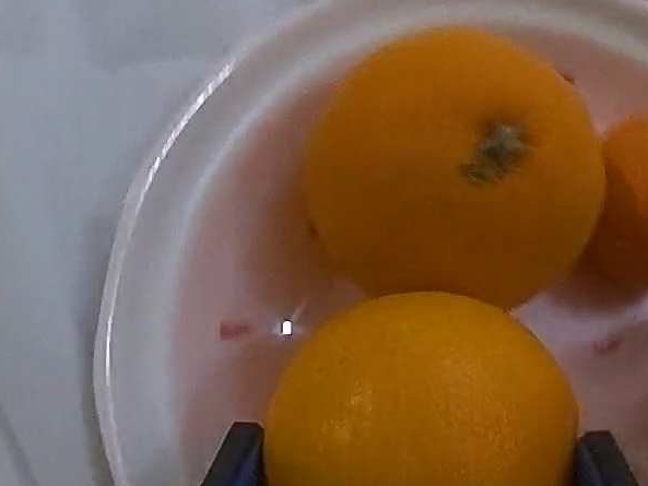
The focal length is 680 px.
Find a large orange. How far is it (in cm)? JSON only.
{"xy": [455, 161], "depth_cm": 11.9}
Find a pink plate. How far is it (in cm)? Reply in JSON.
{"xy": [218, 279], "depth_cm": 13.7}
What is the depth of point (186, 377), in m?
0.128
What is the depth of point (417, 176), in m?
0.121
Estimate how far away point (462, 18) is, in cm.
15.8
